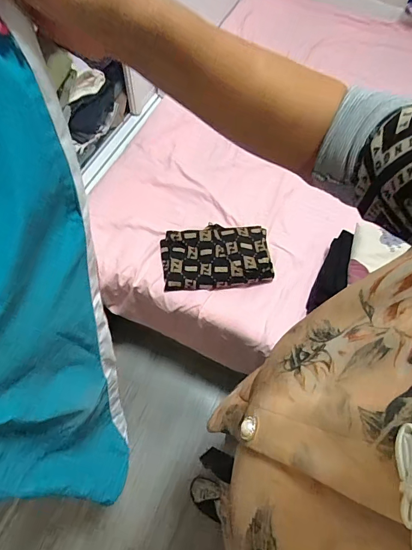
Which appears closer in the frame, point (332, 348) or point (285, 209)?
point (332, 348)

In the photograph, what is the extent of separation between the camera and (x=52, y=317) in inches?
13.61

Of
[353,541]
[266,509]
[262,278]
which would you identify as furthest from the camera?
[262,278]

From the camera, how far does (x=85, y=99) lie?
1041mm

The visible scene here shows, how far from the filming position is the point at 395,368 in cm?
23.1

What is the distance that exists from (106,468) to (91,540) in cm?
71.4

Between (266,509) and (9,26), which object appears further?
(266,509)

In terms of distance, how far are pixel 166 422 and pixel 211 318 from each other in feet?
1.965

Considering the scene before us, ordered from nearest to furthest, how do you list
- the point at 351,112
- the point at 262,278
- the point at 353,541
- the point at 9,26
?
the point at 353,541, the point at 9,26, the point at 351,112, the point at 262,278

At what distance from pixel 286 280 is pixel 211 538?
962 millimetres

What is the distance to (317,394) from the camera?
26.5 cm

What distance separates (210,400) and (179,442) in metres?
0.197

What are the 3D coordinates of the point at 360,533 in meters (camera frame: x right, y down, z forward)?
(0.085, 0.143, 0.196)

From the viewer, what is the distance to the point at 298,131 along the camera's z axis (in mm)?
345

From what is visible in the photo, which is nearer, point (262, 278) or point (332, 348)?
point (332, 348)

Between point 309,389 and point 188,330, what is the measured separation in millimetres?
814

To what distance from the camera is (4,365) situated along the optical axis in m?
0.317

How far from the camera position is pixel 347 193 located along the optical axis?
333 millimetres

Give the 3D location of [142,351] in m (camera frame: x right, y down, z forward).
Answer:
(-0.253, 0.304, 1.413)

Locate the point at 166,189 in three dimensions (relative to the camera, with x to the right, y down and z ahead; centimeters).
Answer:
(-12.5, -26.8, 113.7)

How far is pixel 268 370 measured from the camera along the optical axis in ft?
1.074

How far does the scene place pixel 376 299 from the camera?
26.6 centimetres

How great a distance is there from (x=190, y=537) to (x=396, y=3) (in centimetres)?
223.6
